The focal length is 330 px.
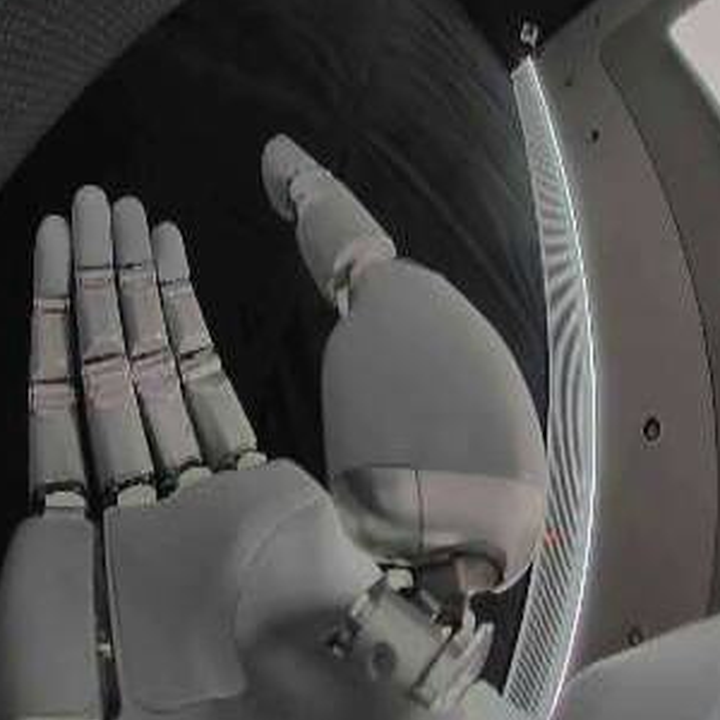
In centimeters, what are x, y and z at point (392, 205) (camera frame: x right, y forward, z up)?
(10.6, 91.1, 35.5)

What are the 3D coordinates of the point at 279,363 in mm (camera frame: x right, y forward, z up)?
(-151, 604, -7)

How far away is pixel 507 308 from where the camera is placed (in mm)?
1303

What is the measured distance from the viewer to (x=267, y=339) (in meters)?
0.594

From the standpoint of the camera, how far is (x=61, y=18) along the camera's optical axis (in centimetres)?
9.4

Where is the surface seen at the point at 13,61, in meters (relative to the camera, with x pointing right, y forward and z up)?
(-0.199, 0.077, 0.137)

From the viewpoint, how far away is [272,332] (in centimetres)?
60.2

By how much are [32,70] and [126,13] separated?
0.116 meters

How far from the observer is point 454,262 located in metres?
1.076

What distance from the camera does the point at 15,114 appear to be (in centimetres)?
10.3

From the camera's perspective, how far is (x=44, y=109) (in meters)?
0.131

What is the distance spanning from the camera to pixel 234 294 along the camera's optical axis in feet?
1.832

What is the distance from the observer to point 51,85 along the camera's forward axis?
124 mm
